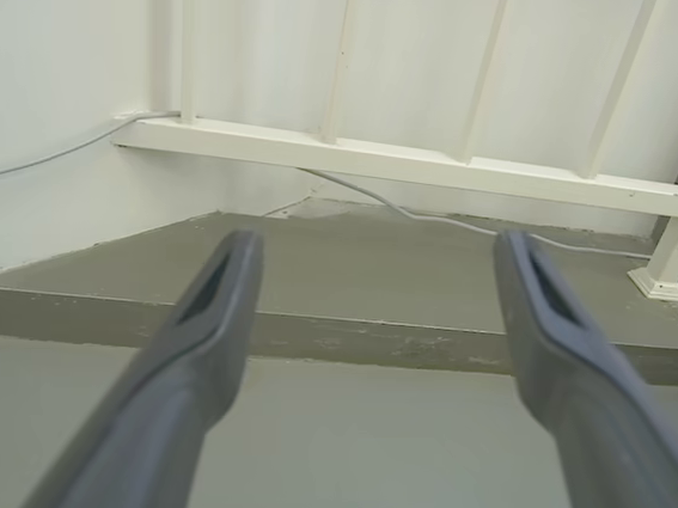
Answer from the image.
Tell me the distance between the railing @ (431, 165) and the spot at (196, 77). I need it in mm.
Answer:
322 mm.
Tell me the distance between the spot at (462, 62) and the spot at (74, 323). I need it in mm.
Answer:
699 mm.
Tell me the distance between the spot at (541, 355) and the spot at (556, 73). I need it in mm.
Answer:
978 mm.
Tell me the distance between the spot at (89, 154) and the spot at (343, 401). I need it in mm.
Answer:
435 mm.
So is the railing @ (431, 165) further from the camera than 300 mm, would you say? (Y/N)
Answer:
Y.
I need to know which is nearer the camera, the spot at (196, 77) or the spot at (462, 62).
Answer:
The spot at (196, 77).
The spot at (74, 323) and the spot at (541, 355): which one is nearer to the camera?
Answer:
The spot at (541, 355).
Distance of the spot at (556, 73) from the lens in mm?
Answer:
949 mm.
